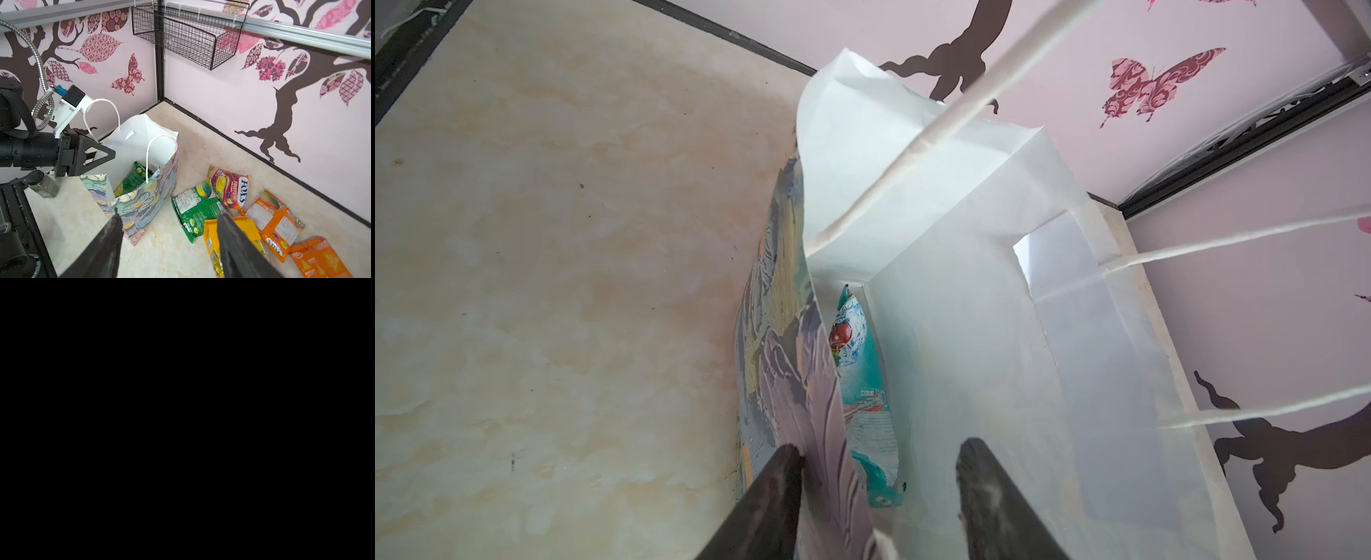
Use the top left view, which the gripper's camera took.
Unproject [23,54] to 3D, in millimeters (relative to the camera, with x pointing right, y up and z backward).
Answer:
(-458, 224, -380)

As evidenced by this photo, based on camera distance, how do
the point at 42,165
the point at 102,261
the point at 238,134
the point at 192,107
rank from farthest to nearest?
1. the point at 192,107
2. the point at 238,134
3. the point at 42,165
4. the point at 102,261

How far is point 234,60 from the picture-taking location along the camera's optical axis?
585mm

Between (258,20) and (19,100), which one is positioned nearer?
(19,100)

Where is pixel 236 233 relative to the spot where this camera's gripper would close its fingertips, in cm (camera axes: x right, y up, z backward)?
(3.5, 0.5, 1.8)

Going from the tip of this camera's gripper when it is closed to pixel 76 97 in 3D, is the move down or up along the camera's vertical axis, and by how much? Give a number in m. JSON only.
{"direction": "up", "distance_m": 0.117}

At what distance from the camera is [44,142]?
237 millimetres

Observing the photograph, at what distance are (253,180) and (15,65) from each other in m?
0.835

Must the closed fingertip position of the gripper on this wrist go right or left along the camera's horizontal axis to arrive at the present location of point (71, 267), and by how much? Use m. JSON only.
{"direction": "left", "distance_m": 0.032}

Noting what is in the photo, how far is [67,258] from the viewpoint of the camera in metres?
0.404

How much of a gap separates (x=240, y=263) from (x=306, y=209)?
64.3 cm

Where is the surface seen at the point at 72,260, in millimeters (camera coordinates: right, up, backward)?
(-305, -307, -402)

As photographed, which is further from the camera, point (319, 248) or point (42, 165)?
point (319, 248)

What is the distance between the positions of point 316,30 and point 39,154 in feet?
2.118

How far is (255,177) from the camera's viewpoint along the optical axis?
2.054 feet

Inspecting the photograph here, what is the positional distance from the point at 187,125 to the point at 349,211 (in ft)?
2.073

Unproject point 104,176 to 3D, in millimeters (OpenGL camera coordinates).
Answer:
(-149, -65, -276)

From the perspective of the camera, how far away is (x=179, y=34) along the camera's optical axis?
63.5cm

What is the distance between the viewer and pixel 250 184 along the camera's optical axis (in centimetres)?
60.6

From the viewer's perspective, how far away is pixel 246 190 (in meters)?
0.546

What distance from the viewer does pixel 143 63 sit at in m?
0.722

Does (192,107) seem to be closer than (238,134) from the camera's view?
No

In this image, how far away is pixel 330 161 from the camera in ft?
1.902

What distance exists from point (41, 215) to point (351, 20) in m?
0.962

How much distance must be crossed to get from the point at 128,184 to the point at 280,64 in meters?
0.585

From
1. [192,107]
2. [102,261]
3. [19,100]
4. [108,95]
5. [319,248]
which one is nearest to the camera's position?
[102,261]

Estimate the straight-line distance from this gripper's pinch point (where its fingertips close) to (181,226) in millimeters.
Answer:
421
